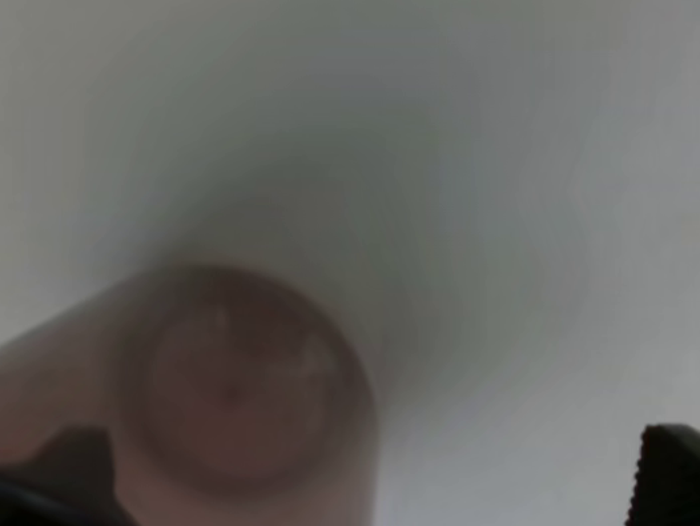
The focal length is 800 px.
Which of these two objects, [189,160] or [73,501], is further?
[189,160]

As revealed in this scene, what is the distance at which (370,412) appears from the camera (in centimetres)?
17.0

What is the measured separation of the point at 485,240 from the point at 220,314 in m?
0.056

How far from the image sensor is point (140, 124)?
160mm

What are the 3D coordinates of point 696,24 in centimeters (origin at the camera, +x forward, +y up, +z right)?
(15.1, 4.4, 6.4)

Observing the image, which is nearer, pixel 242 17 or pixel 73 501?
pixel 73 501

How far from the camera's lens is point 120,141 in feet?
0.529

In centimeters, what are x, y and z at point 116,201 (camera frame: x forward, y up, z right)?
(16.4, 1.2, -4.7)

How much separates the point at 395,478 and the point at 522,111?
0.264 ft

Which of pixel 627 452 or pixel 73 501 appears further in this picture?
pixel 627 452

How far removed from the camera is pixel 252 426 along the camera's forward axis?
0.565ft

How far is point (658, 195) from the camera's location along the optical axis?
0.517 feet

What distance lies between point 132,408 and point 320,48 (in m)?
0.084

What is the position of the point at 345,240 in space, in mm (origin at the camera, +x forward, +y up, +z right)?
(163, 5, -1)

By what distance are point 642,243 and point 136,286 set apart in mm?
102

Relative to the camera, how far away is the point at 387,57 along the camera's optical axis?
0.510ft

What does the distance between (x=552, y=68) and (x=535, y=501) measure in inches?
3.50

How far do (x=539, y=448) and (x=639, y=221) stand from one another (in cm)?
5.1

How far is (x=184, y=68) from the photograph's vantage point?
0.158 m

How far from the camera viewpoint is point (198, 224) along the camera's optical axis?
0.164 metres

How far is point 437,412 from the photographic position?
16.9 cm
